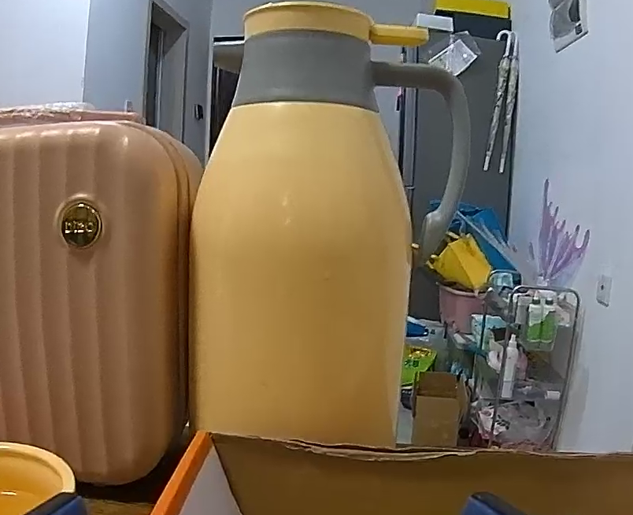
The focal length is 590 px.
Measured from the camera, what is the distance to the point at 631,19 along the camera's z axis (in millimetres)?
1465

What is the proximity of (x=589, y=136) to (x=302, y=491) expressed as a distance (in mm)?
1896

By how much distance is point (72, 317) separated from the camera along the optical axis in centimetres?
32.1

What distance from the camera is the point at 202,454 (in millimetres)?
279

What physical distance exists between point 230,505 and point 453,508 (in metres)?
0.125

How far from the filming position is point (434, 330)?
8.900 feet

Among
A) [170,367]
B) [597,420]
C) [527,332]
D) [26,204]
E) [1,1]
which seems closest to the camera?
[26,204]

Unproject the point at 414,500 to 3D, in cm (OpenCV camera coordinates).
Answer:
(5.5, 13.1, 30.0)

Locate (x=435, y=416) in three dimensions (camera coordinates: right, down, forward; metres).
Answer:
(0.421, 0.541, 1.969)

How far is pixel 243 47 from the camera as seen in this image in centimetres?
34.5

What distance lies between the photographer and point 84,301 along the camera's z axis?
0.320 m

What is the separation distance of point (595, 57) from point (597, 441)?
1.246 m

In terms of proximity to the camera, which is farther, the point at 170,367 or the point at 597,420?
the point at 597,420

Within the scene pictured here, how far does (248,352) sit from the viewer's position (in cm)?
32.8

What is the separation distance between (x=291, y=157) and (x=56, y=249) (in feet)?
0.472

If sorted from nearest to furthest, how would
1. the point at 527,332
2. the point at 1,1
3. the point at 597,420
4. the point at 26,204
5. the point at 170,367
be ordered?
the point at 26,204
the point at 170,367
the point at 597,420
the point at 527,332
the point at 1,1

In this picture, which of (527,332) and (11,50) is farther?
(11,50)

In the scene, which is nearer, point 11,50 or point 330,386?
point 330,386

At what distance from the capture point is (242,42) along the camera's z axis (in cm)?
34.7

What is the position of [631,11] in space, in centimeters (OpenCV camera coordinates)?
(92.7, -76.1, 145.6)

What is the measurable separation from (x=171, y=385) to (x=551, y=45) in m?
2.358

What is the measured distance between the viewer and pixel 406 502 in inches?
11.84

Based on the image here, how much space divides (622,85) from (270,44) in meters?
1.616
